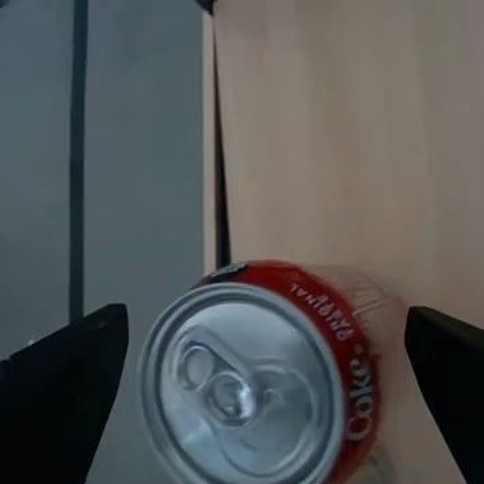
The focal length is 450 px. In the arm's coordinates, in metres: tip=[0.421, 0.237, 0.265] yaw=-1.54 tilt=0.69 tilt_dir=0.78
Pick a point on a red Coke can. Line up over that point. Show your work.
Red Coke can: at (262, 377)
Going straight down, the gripper lands at: (273, 327)
Offset right in the picture ~ 0.002 m
Offset up in the picture ~ -0.011 m
Picture right, in the arm's axes = (cos(yaw), sin(yaw)) = (cos(-1.54), sin(-1.54)) = (0.031, -1.000)
Picture up, in the arm's axes = (-sin(yaw), cos(yaw)) = (1.000, 0.031)
Move = offset right * picture right + offset up * picture up = 0.002 * (0.031, -1.000) + (-0.011) * (1.000, 0.031) = (-0.011, -0.002) m
Goal = tip + move = (0.421, 0.237) + (-0.011, -0.002) = (0.410, 0.235) m
Distance to move = sqrt((-0.011)**2 + (-0.002)**2) = 0.011 m
Lined up to begin with (within 0.02 m)? 0.011 < 0.02, so yes
